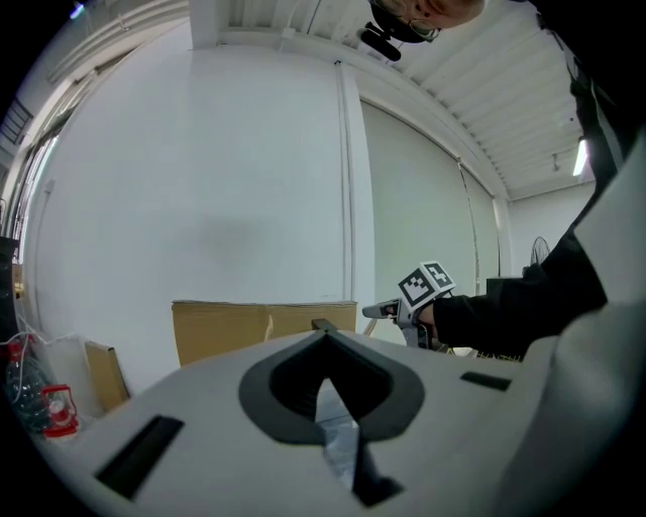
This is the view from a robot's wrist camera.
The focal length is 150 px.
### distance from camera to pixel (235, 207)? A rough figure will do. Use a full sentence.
Relative to the camera, pixel (235, 207) sits at a depth of 44 cm.

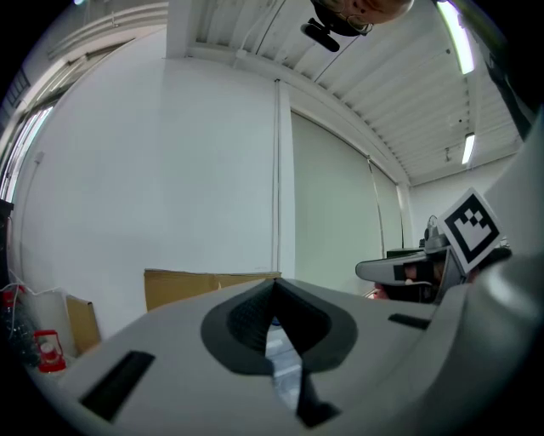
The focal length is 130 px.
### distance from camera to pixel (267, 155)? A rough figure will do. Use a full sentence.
Relative to the camera, pixel (267, 155) sits at a depth of 71 cm.

